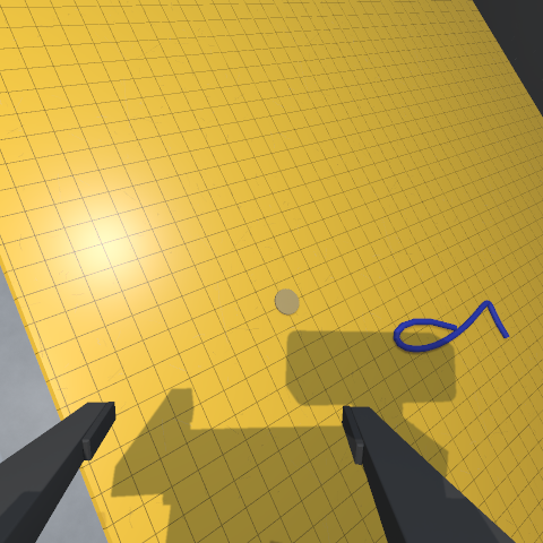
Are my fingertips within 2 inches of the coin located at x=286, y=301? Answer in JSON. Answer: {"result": false}
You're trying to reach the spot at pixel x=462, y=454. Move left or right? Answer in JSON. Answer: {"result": "right"}
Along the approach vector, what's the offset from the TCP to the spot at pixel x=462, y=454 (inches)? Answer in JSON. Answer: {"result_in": 5.1}
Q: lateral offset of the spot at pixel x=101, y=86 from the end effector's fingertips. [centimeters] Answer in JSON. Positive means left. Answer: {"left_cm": 9.9}
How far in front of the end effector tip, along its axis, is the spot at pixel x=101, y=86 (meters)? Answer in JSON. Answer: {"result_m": 0.172}
